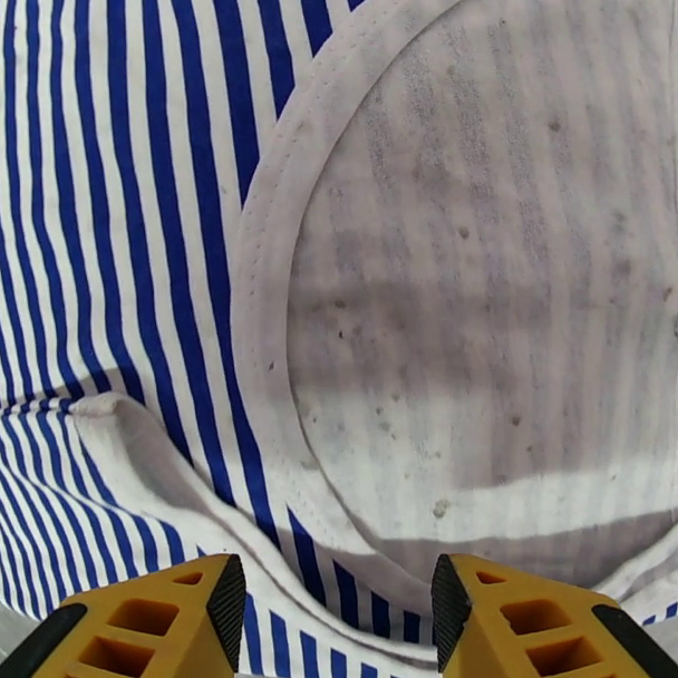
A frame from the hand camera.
How far should I advance the hand so its fingertips are level with the striped cloth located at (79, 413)? Tell me briefly.
Answer: About 2.7 centimetres.
Should the end effector go left or right so it's aligned with the striped cloth? Tell me briefly.
Answer: Left, as far as I can tell.
